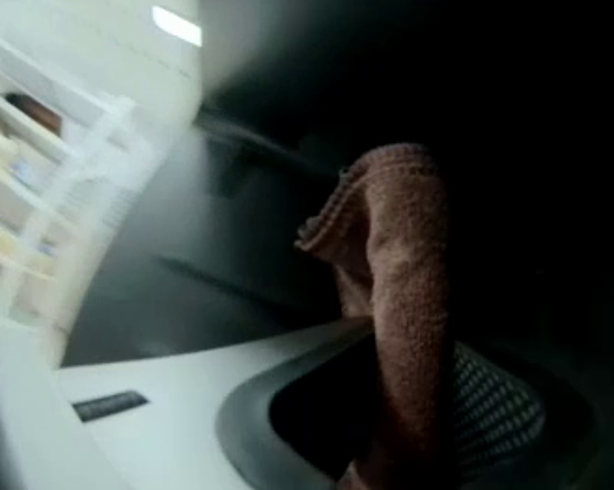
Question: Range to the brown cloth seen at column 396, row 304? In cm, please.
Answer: 9.3 cm.

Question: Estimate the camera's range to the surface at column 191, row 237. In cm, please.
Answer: 17.5 cm.

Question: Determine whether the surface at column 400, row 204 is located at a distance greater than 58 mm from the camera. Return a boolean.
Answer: True

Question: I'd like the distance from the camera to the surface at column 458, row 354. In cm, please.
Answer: 8.5 cm.

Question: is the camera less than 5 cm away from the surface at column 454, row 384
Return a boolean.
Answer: False

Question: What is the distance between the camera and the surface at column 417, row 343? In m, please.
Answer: 0.090 m.

